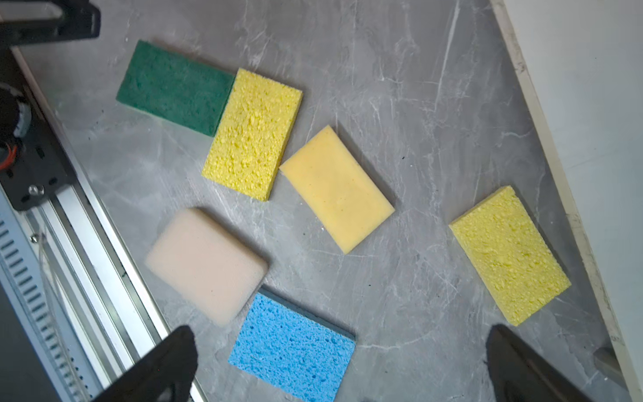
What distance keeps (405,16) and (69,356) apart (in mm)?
525

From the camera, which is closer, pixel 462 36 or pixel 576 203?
pixel 576 203

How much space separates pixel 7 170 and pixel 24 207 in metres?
0.044

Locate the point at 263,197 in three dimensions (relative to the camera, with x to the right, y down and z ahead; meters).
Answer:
(-0.063, -0.005, 0.334)

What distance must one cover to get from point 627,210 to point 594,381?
19.4cm

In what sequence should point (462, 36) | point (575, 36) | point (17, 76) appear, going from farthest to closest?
point (17, 76) → point (462, 36) → point (575, 36)

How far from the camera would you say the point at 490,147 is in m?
0.331

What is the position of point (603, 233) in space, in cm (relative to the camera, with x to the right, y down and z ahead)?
(26.7, 2.8, 26.5)

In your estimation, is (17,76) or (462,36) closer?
(462,36)

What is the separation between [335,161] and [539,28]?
237 mm

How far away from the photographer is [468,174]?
334 millimetres

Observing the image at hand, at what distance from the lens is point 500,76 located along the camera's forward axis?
1.075ft

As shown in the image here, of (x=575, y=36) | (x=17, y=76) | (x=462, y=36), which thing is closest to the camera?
(x=575, y=36)

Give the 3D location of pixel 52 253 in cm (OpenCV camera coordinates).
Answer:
(-30.6, 5.4, 36.8)

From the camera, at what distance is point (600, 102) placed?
262 millimetres

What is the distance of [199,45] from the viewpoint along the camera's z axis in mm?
350

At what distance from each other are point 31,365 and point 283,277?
29.8 centimetres

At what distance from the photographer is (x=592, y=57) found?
261 mm

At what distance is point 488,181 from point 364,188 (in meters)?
0.149

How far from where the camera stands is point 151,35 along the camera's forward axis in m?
0.354

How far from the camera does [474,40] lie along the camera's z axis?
32.8 cm

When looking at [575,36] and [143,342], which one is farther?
[143,342]

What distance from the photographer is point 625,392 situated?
33.1 centimetres
